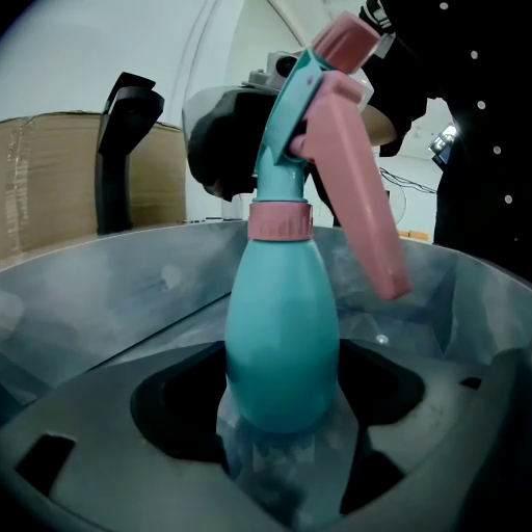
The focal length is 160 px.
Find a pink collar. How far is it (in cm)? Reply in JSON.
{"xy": [280, 221], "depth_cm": 6.0}
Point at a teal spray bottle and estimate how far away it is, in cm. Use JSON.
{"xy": [280, 343], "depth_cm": 5.9}
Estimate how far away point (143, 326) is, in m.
0.149
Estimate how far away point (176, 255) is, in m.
0.178
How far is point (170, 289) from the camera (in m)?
0.178
